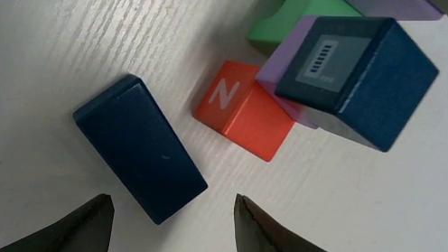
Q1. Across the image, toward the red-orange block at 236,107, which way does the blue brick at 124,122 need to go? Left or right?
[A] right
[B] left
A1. [A]

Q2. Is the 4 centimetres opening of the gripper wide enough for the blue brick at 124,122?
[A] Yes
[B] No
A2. [A]

